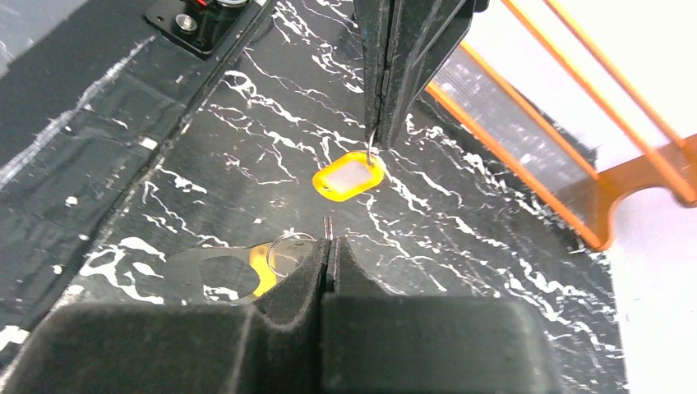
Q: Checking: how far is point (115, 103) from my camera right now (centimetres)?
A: ~30.6 cm
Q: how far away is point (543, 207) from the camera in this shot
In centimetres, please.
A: ~59.6 cm
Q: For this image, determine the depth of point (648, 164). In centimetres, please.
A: ~61.0 cm
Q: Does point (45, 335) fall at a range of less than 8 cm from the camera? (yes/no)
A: yes
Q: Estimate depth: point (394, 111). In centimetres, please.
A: ~15.0 cm
